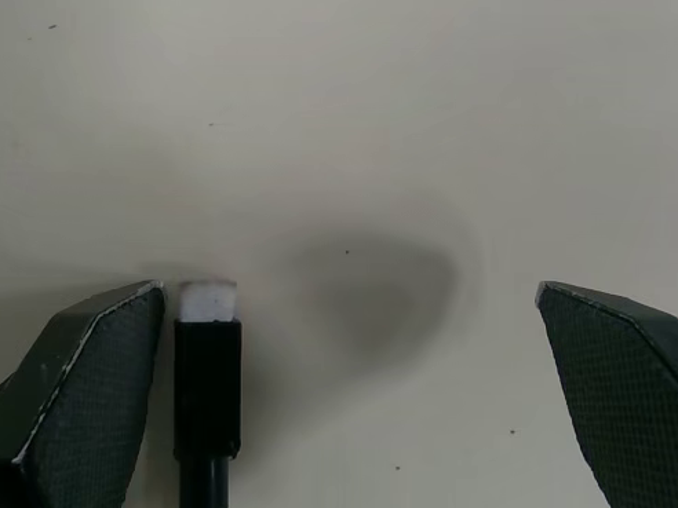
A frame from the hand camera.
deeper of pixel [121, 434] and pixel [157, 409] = Pixel [157, 409]
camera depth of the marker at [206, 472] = 10 centimetres
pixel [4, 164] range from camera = 9 centimetres
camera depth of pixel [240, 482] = 10 centimetres
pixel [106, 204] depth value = 10 centimetres
